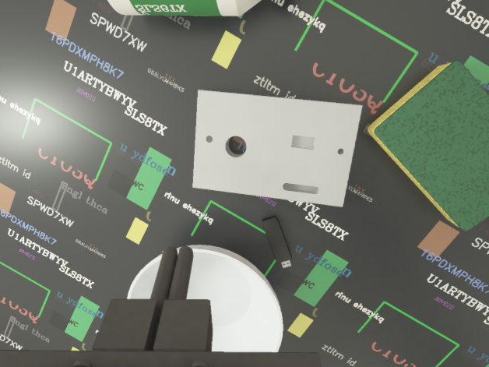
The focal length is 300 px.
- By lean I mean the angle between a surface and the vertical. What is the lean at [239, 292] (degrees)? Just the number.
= 90
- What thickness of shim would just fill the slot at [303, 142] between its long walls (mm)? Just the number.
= 9
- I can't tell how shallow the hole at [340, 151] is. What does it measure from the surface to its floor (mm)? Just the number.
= 7
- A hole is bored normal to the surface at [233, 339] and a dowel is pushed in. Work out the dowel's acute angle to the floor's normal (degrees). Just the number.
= 44
